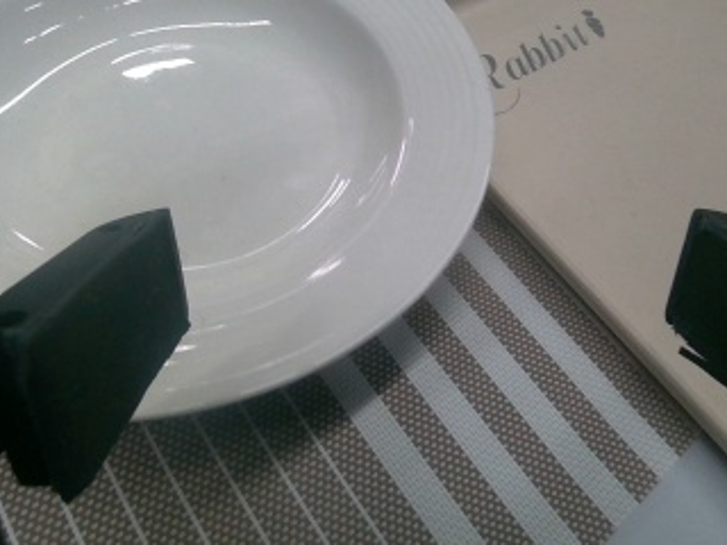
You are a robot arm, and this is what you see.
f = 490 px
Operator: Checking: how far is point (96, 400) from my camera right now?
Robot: 6.8 cm
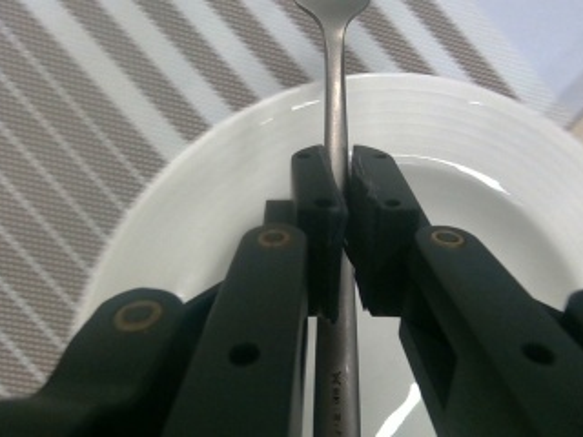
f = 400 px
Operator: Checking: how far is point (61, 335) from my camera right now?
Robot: 14.9 cm
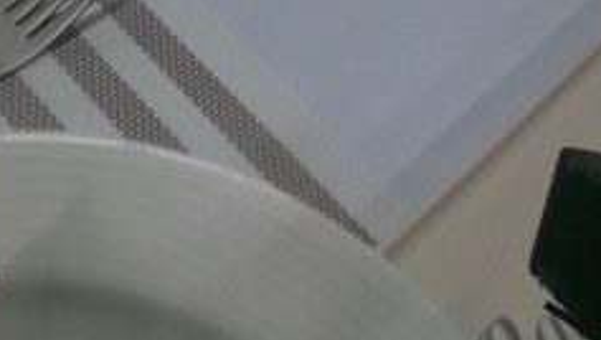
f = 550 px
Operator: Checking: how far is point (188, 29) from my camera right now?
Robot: 17.5 cm
